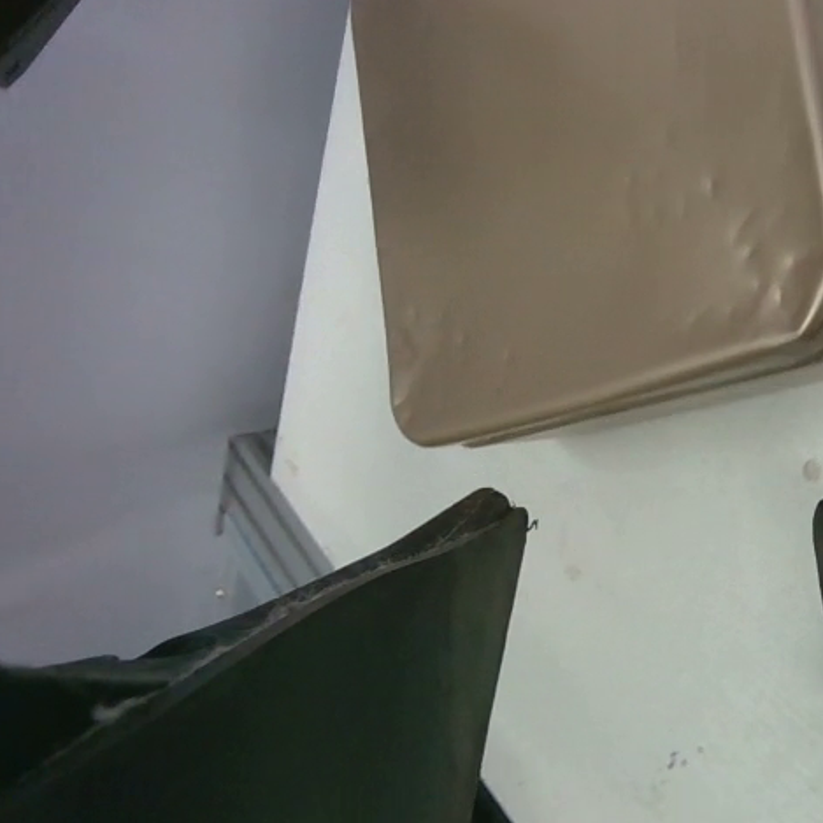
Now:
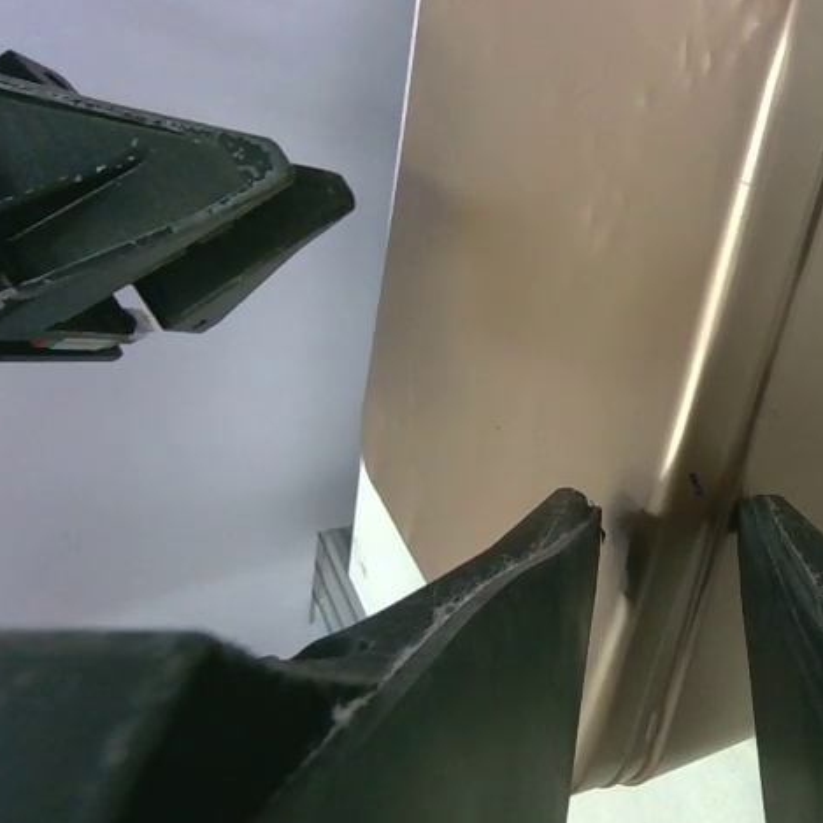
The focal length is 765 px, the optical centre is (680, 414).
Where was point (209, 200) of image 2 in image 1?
moved
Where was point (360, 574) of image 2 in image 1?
[288, 472]
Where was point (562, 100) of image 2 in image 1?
out of view
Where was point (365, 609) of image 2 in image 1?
[294, 512]
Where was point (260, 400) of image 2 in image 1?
[171, 288]
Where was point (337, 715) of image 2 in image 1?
on the gripper
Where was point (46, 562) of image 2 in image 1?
out of view
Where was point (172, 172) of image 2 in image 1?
moved
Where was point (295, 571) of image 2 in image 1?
[201, 479]
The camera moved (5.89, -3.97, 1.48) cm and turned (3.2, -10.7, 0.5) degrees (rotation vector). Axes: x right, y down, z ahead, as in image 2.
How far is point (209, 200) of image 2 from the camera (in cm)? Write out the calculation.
Same point in image 1: it moved, so can't triangulate
Estimated depth ≈ 19.8 cm
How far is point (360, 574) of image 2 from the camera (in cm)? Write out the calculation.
Same point in image 1: (288, 472)
Lens distortion: small
Corrected for the turn = (288, 472) rotated by (-3.2, 10.7, -0.5) degrees = (453, 512)
Parallax in x = 453 - 360 = 93 px
Pixels from centre = 453 - 680 = -227 px
Depth = (focal length × move right - pixels from centre × move ahead) / parallax = (765 × 5.89 - (-227) × 1.48) / 93 = (4505.85 - (-335.96)) / 93 = 4841.81 / 93 = 52.1 cm
